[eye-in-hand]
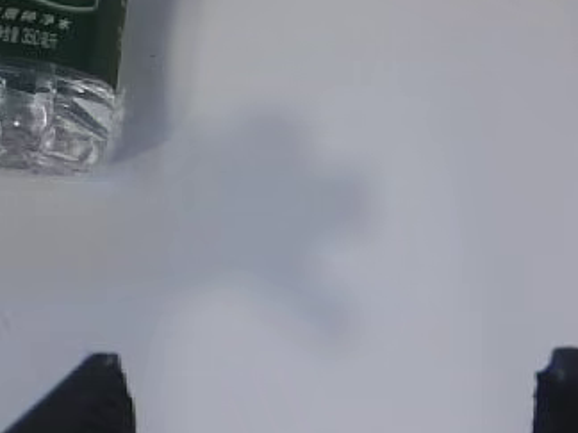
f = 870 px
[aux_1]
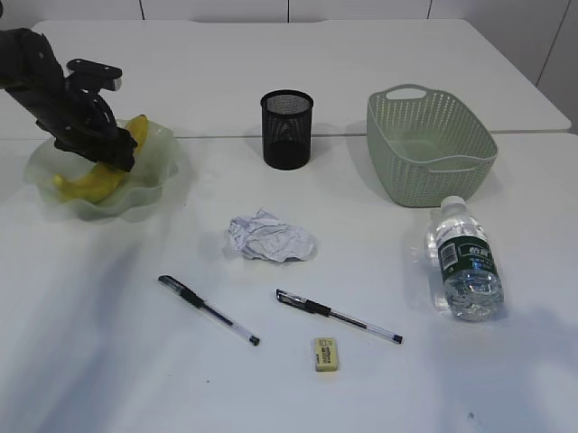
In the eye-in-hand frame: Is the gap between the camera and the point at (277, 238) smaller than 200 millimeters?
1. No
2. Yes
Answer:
1. No
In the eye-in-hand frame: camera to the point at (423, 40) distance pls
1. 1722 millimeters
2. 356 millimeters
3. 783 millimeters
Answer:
2. 356 millimeters
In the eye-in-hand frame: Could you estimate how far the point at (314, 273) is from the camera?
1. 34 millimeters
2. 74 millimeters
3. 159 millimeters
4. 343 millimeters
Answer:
4. 343 millimeters
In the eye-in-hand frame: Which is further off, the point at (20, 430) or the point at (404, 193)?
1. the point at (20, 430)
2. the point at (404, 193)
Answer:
2. the point at (404, 193)
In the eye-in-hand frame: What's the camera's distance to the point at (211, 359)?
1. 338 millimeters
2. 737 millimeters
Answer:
1. 338 millimeters
